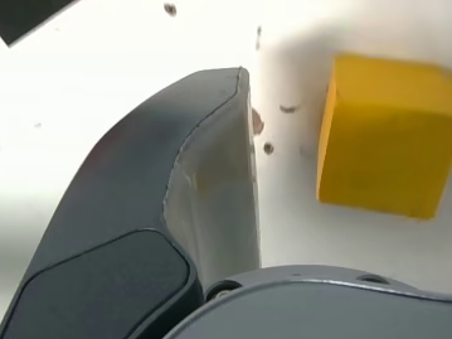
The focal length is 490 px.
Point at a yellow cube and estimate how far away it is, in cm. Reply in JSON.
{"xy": [394, 115], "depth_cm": 14.7}
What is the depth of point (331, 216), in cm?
22.2
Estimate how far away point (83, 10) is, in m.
0.20
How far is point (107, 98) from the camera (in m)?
0.21
